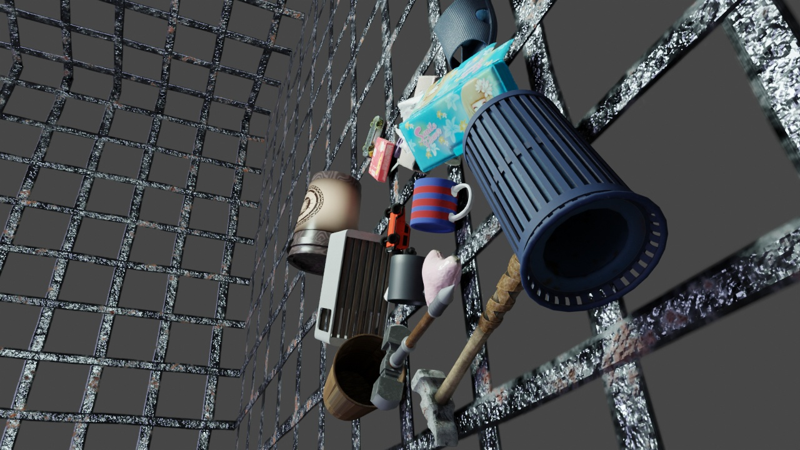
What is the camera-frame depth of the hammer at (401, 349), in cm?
88.4
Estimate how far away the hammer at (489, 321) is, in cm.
78.5
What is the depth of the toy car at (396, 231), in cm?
112.8
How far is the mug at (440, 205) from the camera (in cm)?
93.7
